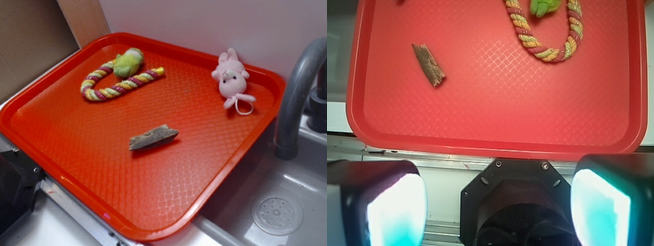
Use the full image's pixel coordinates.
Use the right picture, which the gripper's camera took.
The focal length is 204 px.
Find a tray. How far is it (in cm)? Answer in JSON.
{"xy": [488, 128], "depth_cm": 28.0}
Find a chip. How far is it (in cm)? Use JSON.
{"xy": [427, 64], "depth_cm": 27.1}
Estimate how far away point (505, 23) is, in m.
0.288
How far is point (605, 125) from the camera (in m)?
0.275
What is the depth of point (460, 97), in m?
0.284
